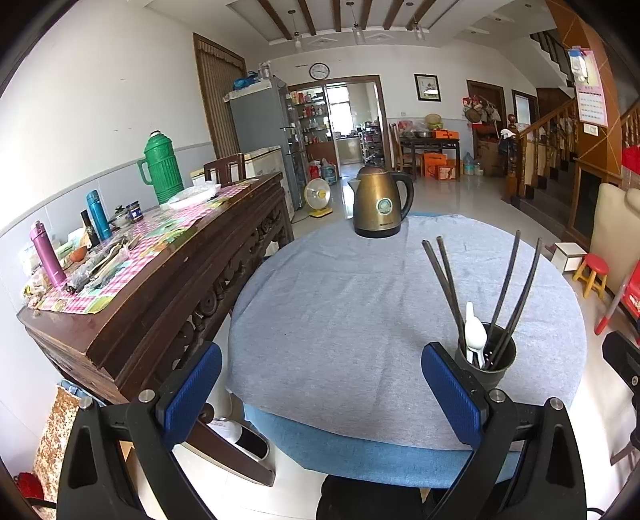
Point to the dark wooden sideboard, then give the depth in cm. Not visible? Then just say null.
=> x=168, y=280, 36.0 cm
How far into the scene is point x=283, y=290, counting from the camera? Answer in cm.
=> 58.5
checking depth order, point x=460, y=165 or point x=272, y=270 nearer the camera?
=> point x=272, y=270
